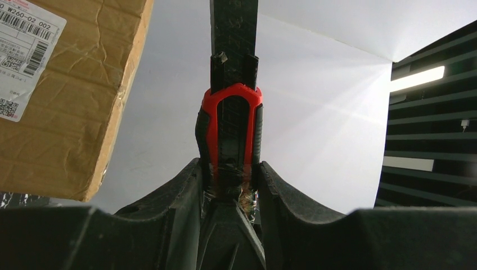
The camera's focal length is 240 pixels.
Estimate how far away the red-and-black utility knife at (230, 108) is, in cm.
11.6
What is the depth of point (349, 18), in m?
0.728
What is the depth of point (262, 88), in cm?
79.9
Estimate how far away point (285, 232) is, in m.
0.065
